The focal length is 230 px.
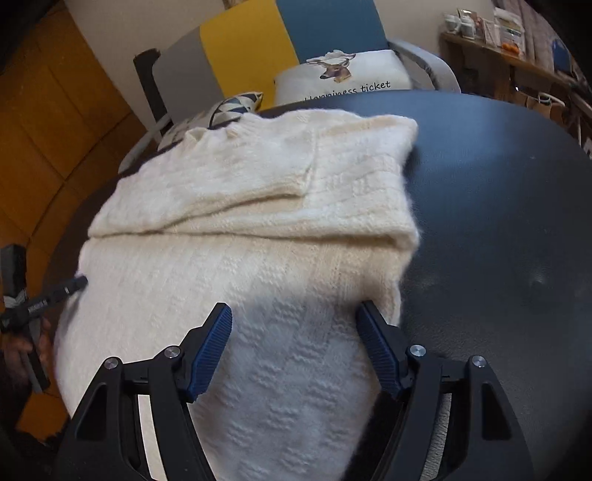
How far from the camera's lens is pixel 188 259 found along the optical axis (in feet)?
0.586

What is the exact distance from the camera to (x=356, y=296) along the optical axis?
0.119 metres

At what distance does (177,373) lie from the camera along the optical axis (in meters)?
0.066

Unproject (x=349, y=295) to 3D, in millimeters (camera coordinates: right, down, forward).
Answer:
(31, 27, 120)

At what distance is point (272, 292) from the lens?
13.7 cm

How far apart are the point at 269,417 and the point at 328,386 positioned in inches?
1.38

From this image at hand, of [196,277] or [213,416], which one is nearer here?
[213,416]

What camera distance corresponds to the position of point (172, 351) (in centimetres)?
7.3

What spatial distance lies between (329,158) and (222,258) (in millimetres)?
118

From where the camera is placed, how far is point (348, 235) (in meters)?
0.131

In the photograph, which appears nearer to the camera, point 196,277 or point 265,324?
point 265,324

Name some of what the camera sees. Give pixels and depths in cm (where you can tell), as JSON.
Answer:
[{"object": "cream knitted sweater", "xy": [236, 229], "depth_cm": 17.0}, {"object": "dark round table", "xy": [499, 207]}]

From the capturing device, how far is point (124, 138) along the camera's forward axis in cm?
113.6

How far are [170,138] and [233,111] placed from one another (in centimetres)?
30.7

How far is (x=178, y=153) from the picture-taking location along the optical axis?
0.325 metres

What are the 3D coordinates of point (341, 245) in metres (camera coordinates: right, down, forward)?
(0.030, -0.001, 0.136)

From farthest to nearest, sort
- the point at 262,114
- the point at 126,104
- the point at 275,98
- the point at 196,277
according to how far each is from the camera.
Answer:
the point at 126,104
the point at 275,98
the point at 262,114
the point at 196,277

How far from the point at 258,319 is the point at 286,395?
1.91 inches
